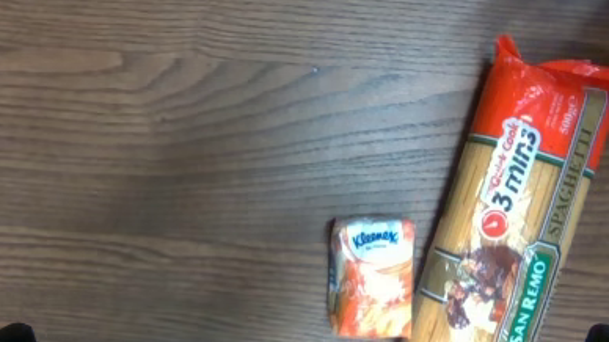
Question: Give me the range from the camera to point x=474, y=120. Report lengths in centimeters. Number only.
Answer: 33.6

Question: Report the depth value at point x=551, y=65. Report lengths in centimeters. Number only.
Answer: 32.8

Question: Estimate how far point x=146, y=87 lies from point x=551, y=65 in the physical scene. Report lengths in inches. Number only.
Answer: 10.5

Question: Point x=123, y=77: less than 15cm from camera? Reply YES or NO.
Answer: NO

